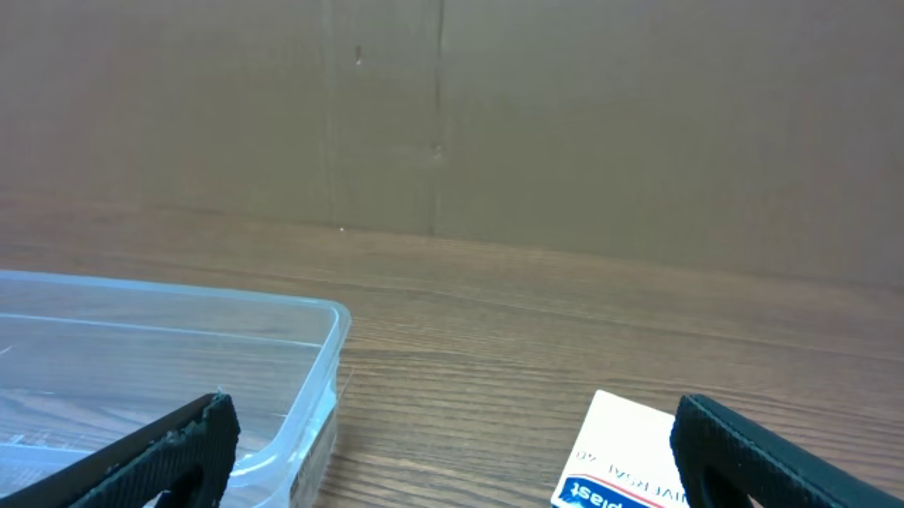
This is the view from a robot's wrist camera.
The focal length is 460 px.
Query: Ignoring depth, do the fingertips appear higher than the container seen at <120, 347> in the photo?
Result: no
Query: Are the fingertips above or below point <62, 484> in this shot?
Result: above
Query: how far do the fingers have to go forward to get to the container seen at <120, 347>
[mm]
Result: 194 mm
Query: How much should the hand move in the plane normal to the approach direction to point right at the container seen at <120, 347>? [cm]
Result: 23.6 cm to the left, 12.6 cm down
